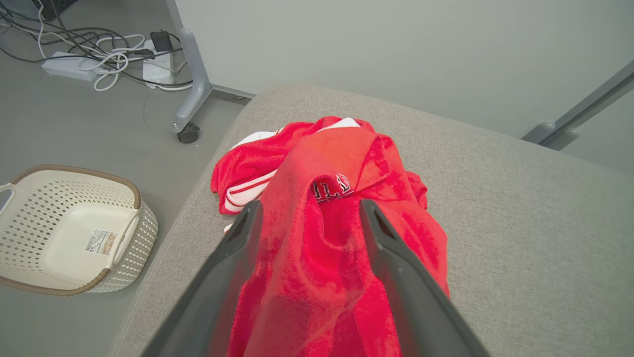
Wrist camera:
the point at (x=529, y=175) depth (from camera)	31.7 centimeters
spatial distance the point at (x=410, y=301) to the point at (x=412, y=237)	10.3 centimeters
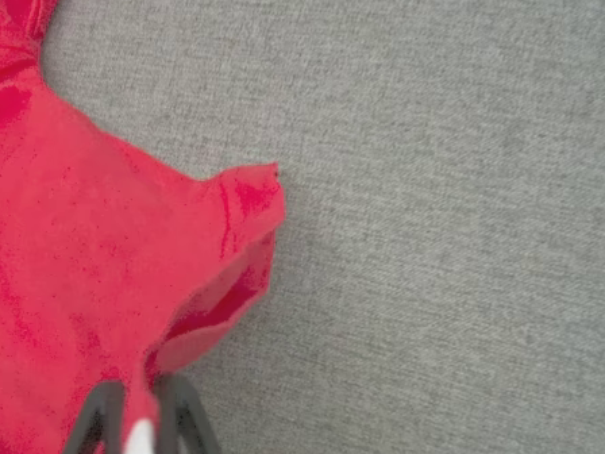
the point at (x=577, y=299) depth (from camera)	18.6 centimeters
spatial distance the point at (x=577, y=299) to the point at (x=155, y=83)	13.6 centimeters
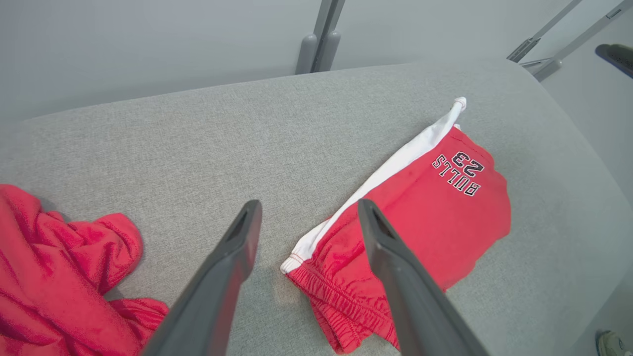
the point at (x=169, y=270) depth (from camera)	20.5 centimeters
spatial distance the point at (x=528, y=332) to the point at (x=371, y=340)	21.4 centimeters
